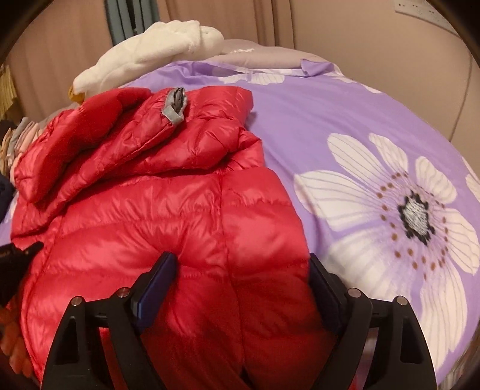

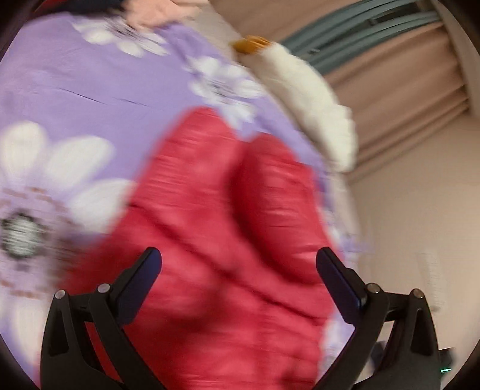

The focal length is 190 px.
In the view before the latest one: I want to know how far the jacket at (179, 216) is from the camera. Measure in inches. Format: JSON {"result_in": 4.3}
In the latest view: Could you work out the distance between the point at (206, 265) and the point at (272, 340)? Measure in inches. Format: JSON {"result_in": 5.0}
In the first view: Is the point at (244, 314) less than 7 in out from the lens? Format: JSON {"result": true}
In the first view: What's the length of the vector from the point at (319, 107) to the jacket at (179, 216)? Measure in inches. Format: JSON {"result_in": 9.4}
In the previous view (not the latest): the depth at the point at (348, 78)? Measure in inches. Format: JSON {"result_in": 13.4}
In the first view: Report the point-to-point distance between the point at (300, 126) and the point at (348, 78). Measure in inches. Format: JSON {"result_in": 14.3}
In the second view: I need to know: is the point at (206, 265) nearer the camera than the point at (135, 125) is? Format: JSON {"result": true}
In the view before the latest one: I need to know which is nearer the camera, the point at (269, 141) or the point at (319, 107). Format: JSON {"result": "point at (269, 141)"}
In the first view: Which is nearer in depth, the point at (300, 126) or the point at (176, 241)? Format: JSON {"result": "point at (176, 241)"}
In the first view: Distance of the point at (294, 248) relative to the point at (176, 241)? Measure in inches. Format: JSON {"result_in": 2.6}
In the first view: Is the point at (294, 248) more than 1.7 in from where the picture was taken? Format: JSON {"result": true}
